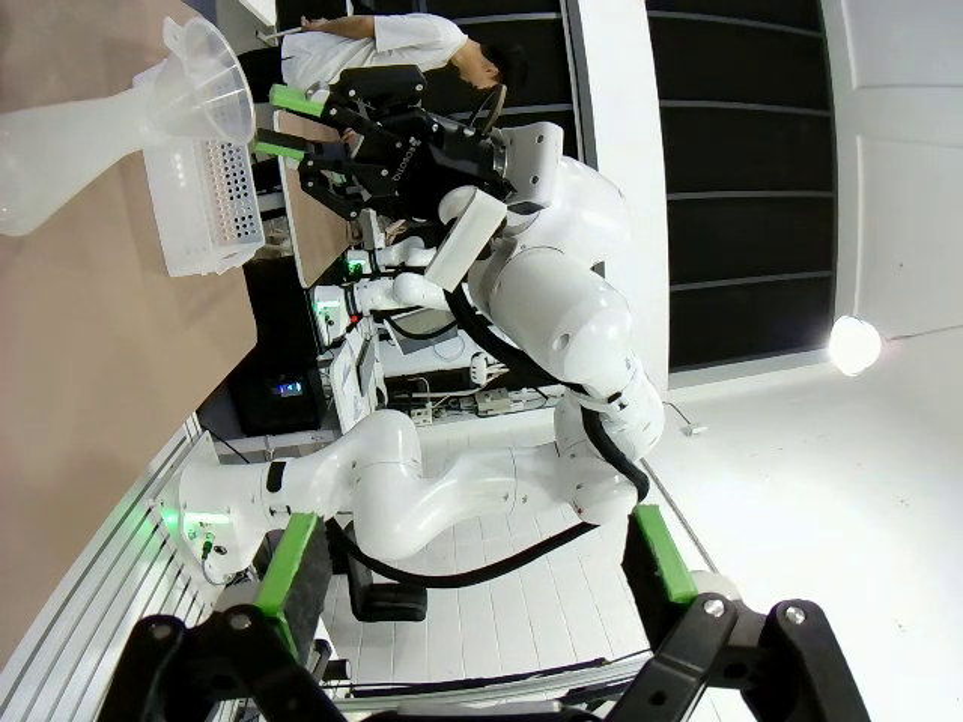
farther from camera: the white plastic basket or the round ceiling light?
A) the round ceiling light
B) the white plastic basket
A) the round ceiling light
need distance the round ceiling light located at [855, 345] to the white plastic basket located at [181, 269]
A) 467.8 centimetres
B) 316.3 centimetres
B) 316.3 centimetres
